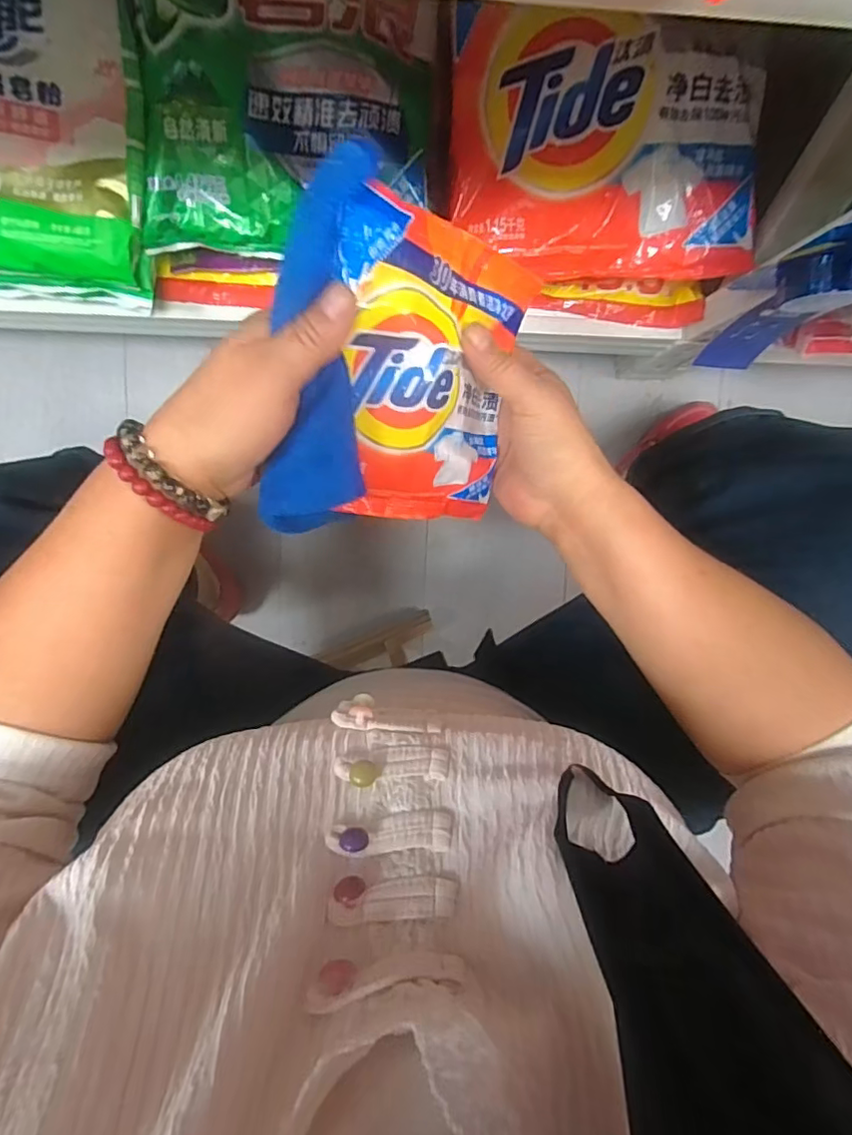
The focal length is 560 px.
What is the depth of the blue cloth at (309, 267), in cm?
27.6
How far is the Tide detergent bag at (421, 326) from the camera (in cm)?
32.8
